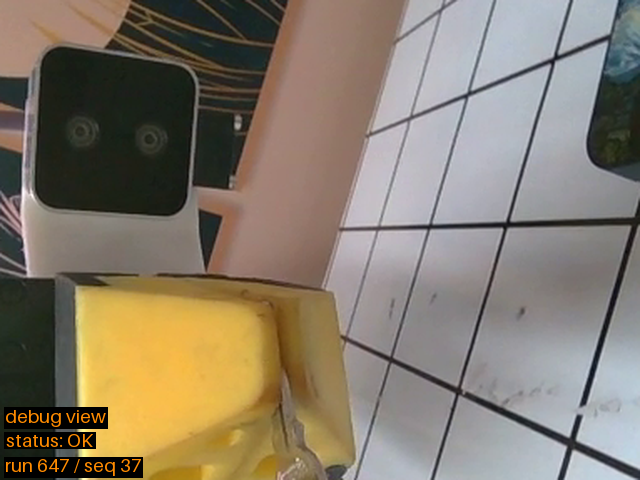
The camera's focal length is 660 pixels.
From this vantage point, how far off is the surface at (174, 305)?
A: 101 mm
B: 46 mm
A
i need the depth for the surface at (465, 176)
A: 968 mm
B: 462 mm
B
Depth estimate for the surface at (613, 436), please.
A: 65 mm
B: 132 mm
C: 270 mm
C
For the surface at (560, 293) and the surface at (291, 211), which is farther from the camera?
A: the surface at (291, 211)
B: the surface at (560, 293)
A
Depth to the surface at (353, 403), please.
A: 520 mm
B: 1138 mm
A
